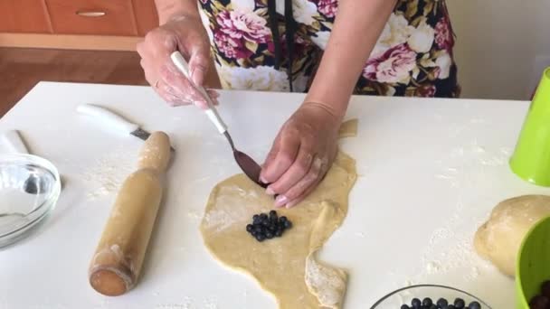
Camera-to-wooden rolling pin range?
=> ~105.3 cm.
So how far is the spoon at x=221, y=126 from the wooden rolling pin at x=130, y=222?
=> ~21.0 cm.
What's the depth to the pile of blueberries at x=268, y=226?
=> ~107.9 cm.
